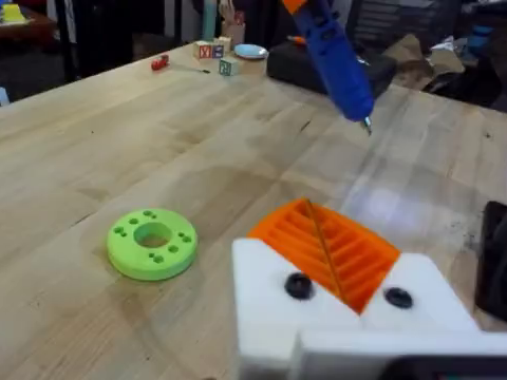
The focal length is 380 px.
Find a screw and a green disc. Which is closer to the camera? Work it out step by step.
Screw: at (297, 284), depth ≈ 11.3 cm
Green disc: at (151, 241), depth ≈ 39.9 cm
Compare the depths: 11.3 < 39.9
Answer: screw
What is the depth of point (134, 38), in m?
2.394
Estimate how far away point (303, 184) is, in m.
0.514
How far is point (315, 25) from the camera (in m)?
0.393
